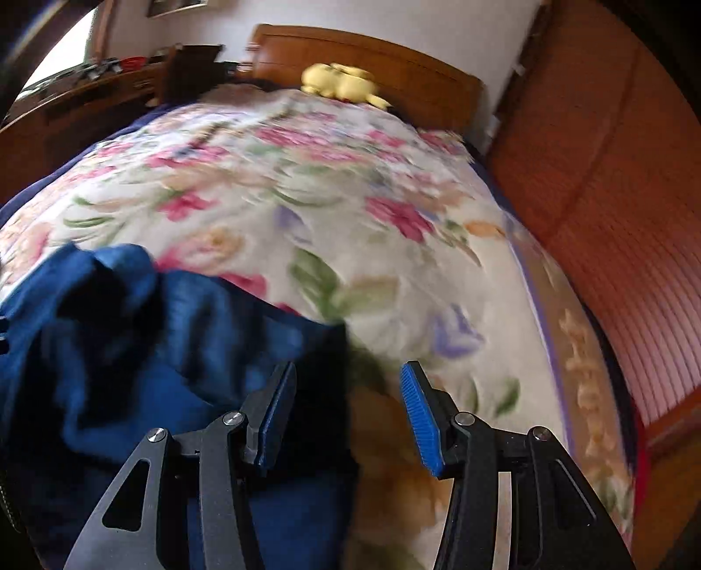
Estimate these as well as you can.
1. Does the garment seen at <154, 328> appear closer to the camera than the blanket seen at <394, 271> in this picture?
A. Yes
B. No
A
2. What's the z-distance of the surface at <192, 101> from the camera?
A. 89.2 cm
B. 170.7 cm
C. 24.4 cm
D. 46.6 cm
A
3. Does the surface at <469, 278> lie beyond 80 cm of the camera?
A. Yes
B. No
B
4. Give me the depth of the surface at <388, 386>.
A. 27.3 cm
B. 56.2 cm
A
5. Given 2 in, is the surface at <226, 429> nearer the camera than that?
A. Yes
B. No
B
